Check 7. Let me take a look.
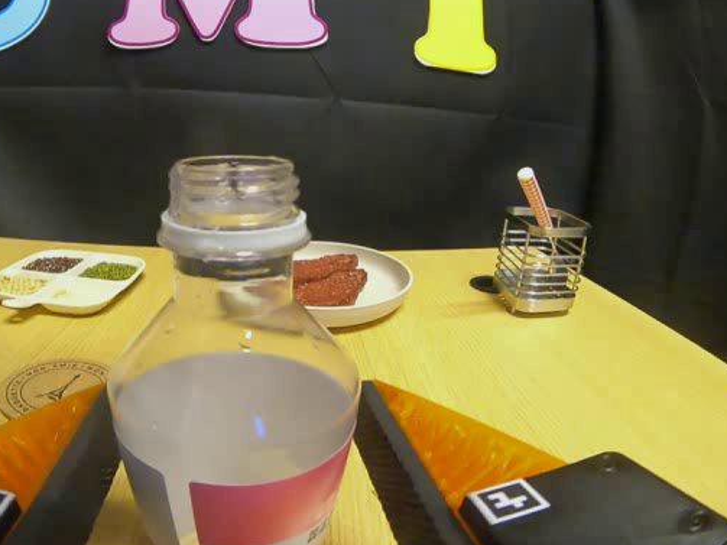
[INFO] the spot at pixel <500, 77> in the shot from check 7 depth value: 708mm
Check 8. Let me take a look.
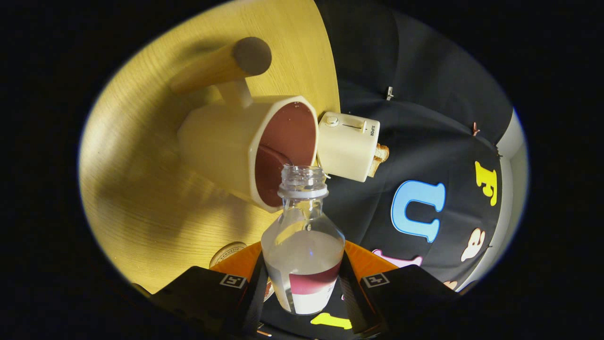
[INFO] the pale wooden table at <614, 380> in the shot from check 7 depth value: 325mm
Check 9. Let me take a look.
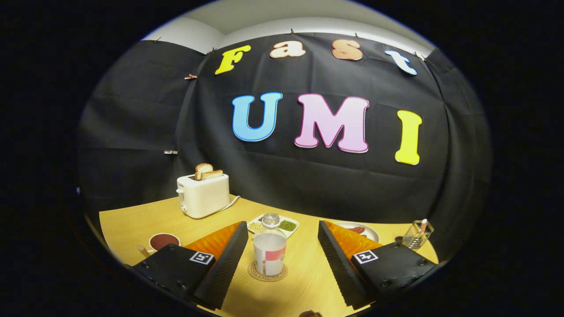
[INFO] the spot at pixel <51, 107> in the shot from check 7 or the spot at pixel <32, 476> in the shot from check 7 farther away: The spot at pixel <51, 107> in the shot from check 7
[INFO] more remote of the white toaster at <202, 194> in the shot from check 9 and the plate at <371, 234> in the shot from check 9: The white toaster
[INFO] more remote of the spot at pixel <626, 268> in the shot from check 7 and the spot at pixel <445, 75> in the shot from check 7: The spot at pixel <626, 268> in the shot from check 7
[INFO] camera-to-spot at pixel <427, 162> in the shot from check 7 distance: 725mm
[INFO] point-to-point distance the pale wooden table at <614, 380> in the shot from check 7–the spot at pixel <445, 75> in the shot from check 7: 576mm
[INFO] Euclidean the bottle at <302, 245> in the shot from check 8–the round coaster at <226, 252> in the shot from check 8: 184mm
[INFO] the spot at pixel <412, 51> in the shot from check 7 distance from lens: 656mm
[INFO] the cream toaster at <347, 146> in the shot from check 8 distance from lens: 348mm
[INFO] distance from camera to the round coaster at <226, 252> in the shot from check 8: 192mm
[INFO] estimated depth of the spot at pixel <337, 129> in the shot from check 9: 588mm
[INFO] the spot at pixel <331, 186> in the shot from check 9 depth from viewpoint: 617mm
